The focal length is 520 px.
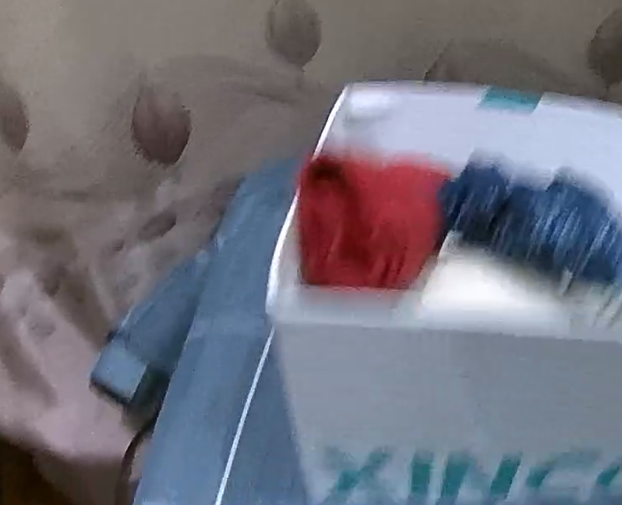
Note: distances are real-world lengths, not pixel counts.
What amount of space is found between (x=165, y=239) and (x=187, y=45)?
7.97 inches

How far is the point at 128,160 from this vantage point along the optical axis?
0.483 metres

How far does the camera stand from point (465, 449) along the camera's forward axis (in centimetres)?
16.8

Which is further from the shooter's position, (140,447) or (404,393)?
(140,447)

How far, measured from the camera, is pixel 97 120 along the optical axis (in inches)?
17.82

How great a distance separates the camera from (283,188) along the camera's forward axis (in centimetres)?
43.9

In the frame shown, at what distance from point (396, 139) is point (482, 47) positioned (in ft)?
0.560

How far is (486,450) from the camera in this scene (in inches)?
6.59

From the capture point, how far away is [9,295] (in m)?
0.536

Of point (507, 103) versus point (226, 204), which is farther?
point (226, 204)

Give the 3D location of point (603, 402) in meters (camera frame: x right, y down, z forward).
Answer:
(0.097, 0.047, 0.145)

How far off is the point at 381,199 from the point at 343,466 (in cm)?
10.1

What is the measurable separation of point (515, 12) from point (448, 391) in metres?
0.371

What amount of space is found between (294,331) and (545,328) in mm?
72

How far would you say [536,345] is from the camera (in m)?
0.136

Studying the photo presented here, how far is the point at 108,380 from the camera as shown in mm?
484

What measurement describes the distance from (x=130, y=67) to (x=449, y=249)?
0.378 metres

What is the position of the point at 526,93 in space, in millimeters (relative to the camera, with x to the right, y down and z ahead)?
(190, -158, 438)

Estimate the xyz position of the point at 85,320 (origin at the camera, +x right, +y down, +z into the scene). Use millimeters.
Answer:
(-263, 64, 553)

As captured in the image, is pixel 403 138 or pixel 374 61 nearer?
pixel 403 138

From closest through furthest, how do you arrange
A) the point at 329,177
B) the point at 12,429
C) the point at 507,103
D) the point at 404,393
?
1. the point at 404,393
2. the point at 329,177
3. the point at 507,103
4. the point at 12,429

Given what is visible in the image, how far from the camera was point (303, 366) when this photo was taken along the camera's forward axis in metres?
0.157

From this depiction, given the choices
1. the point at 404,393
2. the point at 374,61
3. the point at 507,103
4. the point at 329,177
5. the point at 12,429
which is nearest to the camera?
the point at 404,393
